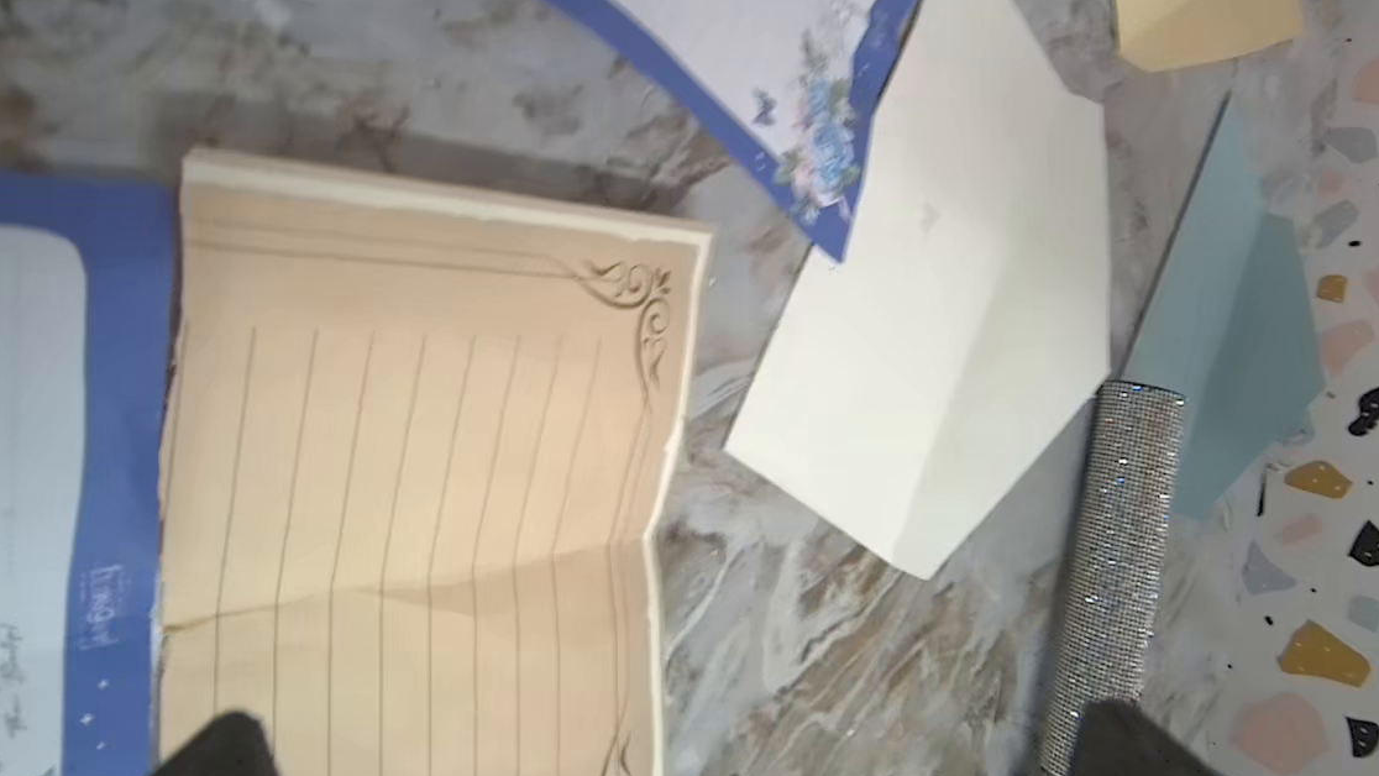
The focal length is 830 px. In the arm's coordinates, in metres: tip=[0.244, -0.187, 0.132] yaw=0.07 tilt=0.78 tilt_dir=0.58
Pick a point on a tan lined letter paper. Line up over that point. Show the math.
Tan lined letter paper: at (428, 531)
Spot straight below the gripper: (320, 463)
Gap right in the image: about 0.025 m
Gap up in the image: about -0.022 m
Image right, in the arm's axes = (cos(yaw), sin(yaw)) = (cos(0.07), sin(0.07)) = (0.998, 0.070)
Image up, in the arm's axes = (-sin(yaw), cos(yaw)) = (-0.070, 0.998)
Move = gap right * image right + gap up * image up = 0.025 * (0.998, 0.070) + (-0.022) * (-0.070, 0.998) = (0.026, -0.020) m
Target = tip + move = (0.244, -0.187) + (0.026, -0.020) = (0.270, -0.207) m
Length of the move = sqrt(0.026^2 + (-0.020)^2) = 0.033 m
Already lined up (within 0.02 m)? 0.033 >= 0.02, so no
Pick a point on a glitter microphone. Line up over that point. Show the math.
Glitter microphone: at (1116, 569)
Spot straight below the gripper: (320, 463)
Gap right in the image: about 0.355 m
Gap up in the image: about -0.120 m
Image right, in the arm's axes = (cos(yaw), sin(yaw)) = (cos(0.07), sin(0.07)) = (0.998, 0.070)
Image up, in the arm's axes = (-sin(yaw), cos(yaw)) = (-0.070, 0.998)
Move = gap right * image right + gap up * image up = 0.355 * (0.998, 0.070) + (-0.120) * (-0.070, 0.998) = (0.363, -0.095) m
Target = tip + move = (0.244, -0.187) + (0.363, -0.095) = (0.607, -0.282) m
Length of the move = sqrt(0.363^2 + (-0.095)^2) = 0.375 m
Already lined up (within 0.02 m)? 0.375 >= 0.02, so no
